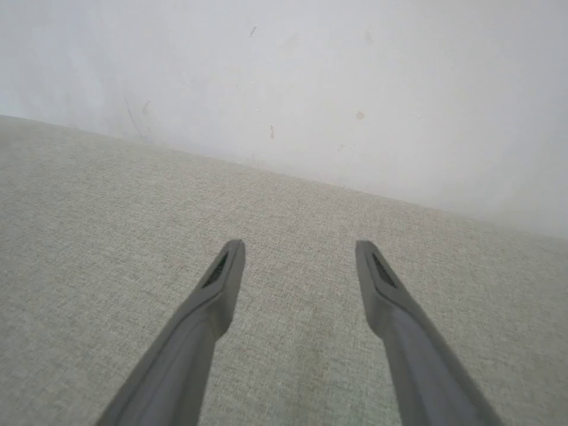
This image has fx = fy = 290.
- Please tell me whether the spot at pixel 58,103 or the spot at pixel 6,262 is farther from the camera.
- the spot at pixel 58,103
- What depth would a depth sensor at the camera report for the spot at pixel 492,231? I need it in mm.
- 251 mm
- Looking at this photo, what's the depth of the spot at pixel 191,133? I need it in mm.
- 494 mm
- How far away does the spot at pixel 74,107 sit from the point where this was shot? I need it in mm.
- 563 mm
